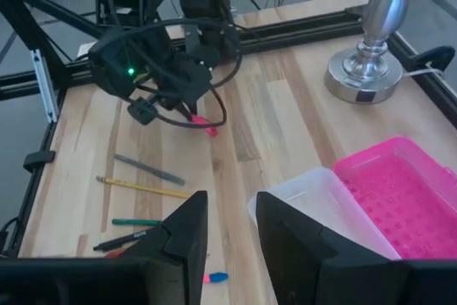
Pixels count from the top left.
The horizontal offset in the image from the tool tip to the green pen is 15.3 cm to the left.
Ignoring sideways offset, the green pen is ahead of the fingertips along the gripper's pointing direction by 26.9 cm.
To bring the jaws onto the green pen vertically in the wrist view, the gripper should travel 19.3 cm down.
